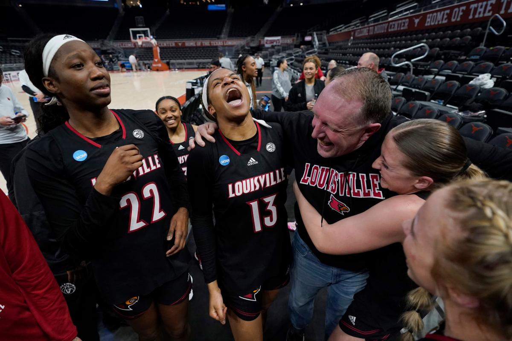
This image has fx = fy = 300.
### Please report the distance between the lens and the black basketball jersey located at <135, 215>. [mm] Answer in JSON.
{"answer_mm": 1115}

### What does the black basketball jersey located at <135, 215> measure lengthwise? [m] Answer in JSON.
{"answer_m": 0.710}

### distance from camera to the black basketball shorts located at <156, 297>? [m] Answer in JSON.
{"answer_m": 1.273}

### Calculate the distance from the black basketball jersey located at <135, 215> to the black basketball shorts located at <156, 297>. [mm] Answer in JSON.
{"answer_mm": 409}

